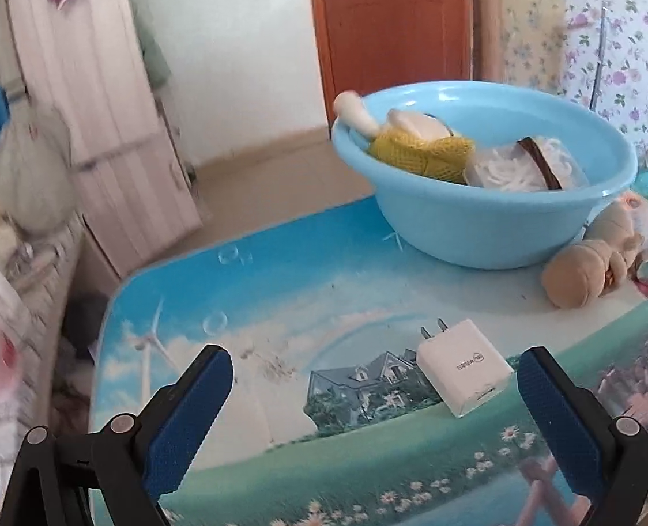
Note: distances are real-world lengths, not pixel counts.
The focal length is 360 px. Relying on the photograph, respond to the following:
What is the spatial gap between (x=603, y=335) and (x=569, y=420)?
0.178 m

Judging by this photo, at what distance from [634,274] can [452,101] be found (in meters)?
0.260

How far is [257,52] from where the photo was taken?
53.48 inches

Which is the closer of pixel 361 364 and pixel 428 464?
pixel 428 464

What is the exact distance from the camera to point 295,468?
0.175 metres

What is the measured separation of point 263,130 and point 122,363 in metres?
1.547

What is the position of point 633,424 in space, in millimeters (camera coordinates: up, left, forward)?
(-40, -71, 53)

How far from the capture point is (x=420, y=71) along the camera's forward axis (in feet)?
5.393

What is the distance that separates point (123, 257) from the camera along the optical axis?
3.303 feet

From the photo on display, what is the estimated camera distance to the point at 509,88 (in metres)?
0.317

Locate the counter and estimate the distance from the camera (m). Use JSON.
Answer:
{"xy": [232, 299], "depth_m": 0.285}

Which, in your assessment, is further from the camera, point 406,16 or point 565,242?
point 406,16

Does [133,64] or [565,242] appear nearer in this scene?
[565,242]

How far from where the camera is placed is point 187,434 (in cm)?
8.1

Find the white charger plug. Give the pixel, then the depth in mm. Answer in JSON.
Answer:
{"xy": [463, 374], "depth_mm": 172}

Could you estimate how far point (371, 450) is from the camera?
17.6 cm

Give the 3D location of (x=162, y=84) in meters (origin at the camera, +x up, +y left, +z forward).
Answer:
(0.633, 0.611, 1.081)

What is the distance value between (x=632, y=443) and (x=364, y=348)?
0.606ft

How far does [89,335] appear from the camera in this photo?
852mm
